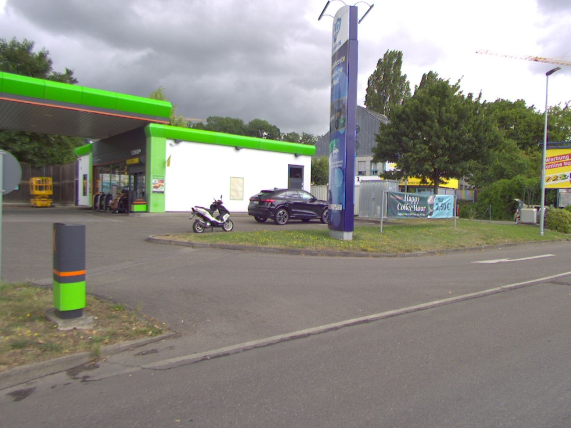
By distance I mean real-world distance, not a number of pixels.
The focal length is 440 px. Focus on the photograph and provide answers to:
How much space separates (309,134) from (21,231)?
6120 cm

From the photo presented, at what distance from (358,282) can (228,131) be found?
16969 mm

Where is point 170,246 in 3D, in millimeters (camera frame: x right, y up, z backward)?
(-3089, -831, -11847)

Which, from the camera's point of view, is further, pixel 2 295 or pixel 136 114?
pixel 136 114

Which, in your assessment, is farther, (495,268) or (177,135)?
(177,135)

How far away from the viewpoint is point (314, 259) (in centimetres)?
1115

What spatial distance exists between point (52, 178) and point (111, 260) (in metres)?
32.7

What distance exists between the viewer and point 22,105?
749 inches

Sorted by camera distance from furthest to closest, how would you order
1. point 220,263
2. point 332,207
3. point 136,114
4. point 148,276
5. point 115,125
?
point 115,125 → point 136,114 → point 332,207 → point 220,263 → point 148,276

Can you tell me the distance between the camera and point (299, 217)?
20.7 meters

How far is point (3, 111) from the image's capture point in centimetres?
2075

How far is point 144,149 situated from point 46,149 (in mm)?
19861

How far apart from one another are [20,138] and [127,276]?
33.4m

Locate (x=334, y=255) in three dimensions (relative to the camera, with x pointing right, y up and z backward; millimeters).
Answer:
(1378, -1093, -12017)

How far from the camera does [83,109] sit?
63.3 ft

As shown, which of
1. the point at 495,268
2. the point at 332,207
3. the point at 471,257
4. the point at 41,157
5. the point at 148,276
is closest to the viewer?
the point at 148,276

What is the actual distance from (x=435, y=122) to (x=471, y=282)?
51.0ft

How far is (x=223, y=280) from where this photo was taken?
8.08 metres

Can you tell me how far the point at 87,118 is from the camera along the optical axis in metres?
21.5

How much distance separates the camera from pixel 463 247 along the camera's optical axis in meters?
15.0

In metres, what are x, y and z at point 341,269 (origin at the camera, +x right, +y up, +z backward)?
(1.27, -1.21, -9.79)

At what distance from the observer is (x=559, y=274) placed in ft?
34.6

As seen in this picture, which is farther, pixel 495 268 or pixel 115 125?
pixel 115 125
